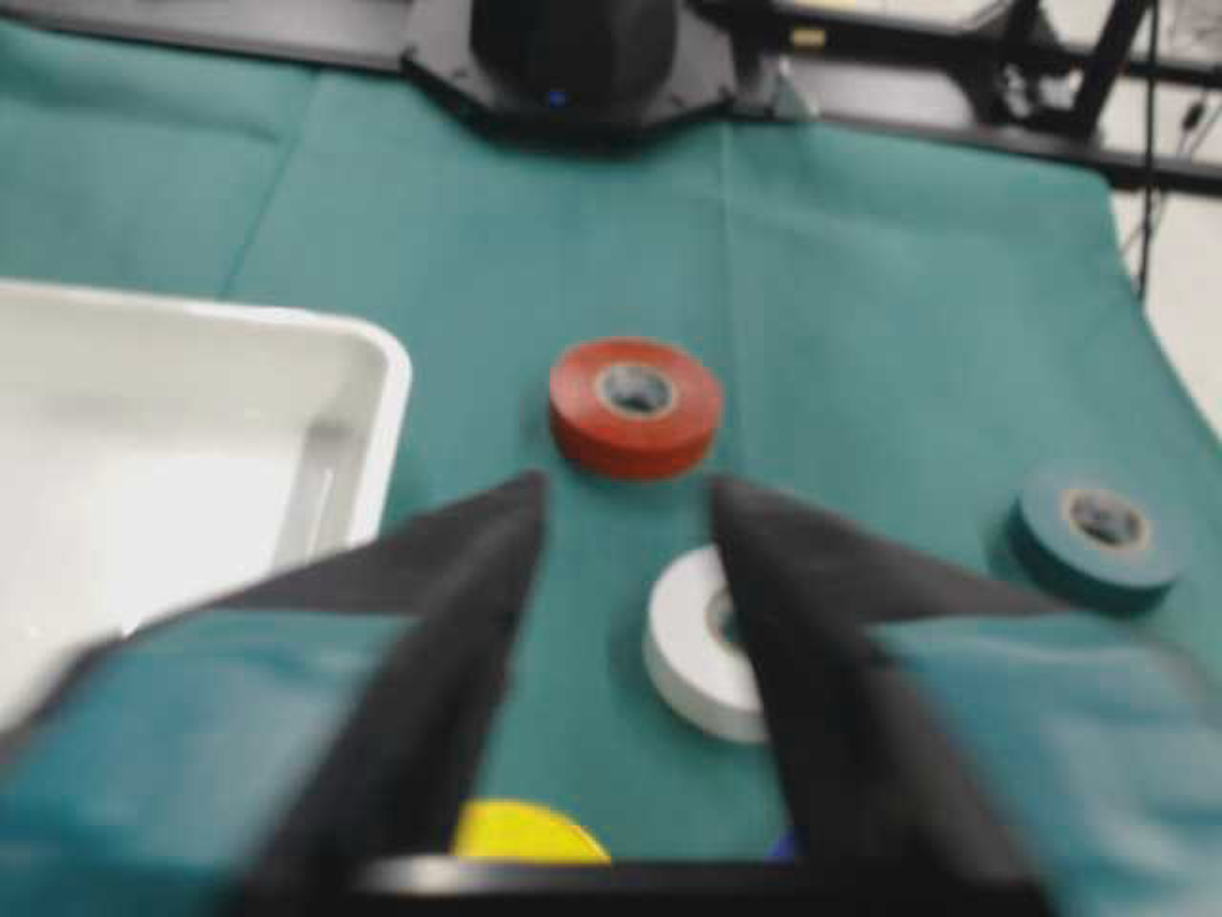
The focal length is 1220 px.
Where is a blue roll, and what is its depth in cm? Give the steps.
Pixel: (1096, 543)
Opposite edges: (1018, 505), (1179, 578)
Apparent span = sqrt((1179 - 1018)^2 + (578 - 505)^2) = 177 px
Physical span ≈ 6.6 cm
Depth = focal length * physical span / apparent span = 1220 * 6.6 / 177 = 45.5 cm
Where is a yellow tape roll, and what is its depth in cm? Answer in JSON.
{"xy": [499, 830], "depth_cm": 35.6}
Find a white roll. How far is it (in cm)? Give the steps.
Pixel: (701, 673)
Opposite edges: (669, 565), (719, 736)
Apparent span = sqrt((719 - 669)^2 + (736 - 565)^2) = 178 px
Physical span ≈ 6.5 cm
Depth = focal length * physical span / apparent span = 1220 * 6.5 / 178 = 44.6 cm
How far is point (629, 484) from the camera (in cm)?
50.0
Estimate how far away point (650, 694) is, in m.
0.422
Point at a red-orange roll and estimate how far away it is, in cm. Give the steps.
Pixel: (634, 402)
Opposite edges: (550, 408), (720, 408)
Apparent span = 720 - 550 = 170 px
Physical span ≈ 7.1 cm
Depth = focal length * physical span / apparent span = 1220 * 7.1 / 170 = 51.0 cm
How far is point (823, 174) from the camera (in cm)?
72.1
